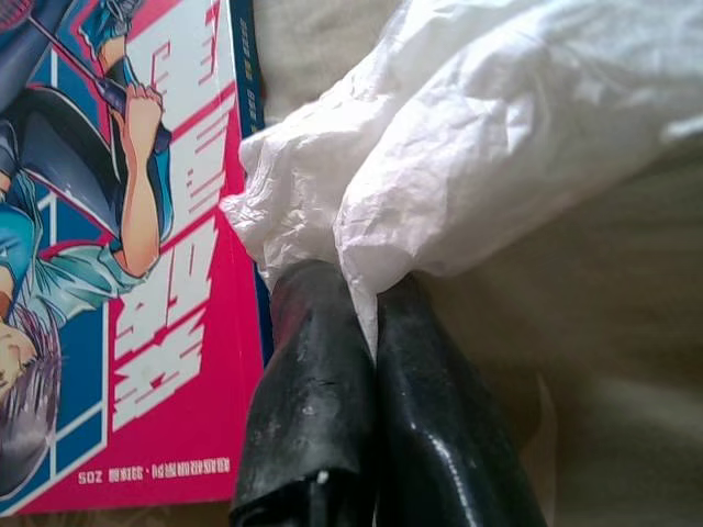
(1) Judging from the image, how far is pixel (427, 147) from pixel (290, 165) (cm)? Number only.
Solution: 4.7
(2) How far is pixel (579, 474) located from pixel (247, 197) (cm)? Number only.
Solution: 10.8
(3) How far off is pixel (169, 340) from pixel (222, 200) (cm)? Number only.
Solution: 4.1
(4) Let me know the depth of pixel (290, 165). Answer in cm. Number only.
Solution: 11.2
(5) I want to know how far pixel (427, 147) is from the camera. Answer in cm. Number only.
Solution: 7.4
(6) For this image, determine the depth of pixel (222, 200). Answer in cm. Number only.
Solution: 12.2
